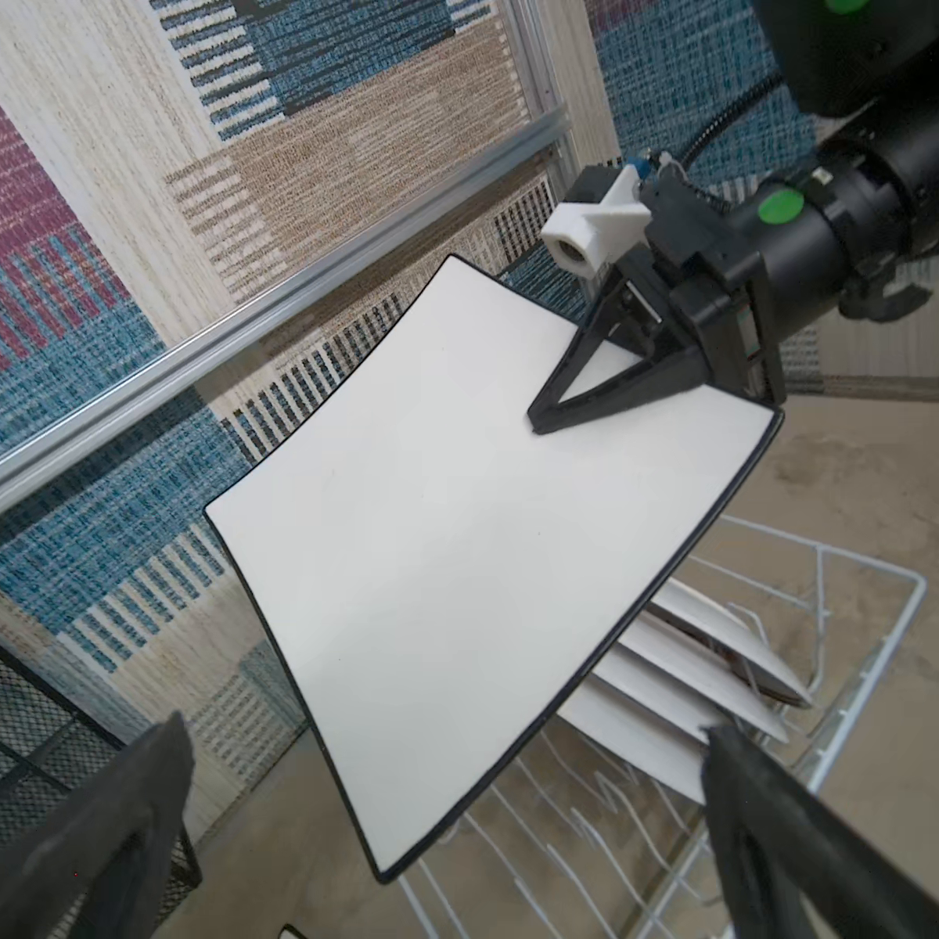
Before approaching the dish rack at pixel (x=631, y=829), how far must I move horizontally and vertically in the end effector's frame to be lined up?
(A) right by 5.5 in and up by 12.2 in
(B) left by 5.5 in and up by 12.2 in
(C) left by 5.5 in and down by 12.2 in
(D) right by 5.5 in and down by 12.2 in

(D)

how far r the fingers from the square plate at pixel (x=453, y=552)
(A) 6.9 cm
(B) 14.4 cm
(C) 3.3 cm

(B)

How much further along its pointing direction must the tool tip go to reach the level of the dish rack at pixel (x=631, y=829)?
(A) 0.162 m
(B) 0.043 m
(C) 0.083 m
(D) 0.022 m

(A)

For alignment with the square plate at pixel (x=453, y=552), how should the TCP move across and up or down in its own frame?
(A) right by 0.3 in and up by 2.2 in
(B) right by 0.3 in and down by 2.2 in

(B)

